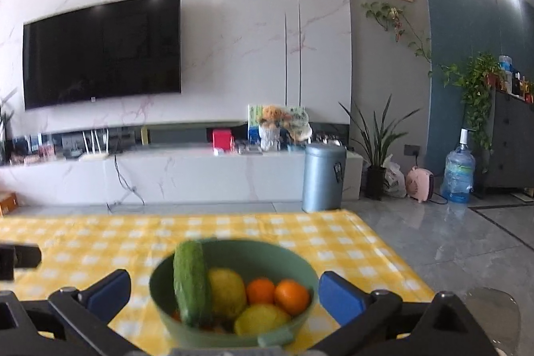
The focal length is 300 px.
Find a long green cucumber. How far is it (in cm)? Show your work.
Pixel: (190, 284)
Edge pixels: (173, 287), (208, 281)
Size in the image = √((208 − 173)² + (287 − 281)²) = 36 px
Real size ≈ 3.7 cm
Depth = focal length × real size / size in the image = 300 × 3.7 / 36 = 30.8 cm
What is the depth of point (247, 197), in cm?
193.1
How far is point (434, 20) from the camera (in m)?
1.675
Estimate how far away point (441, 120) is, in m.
1.992
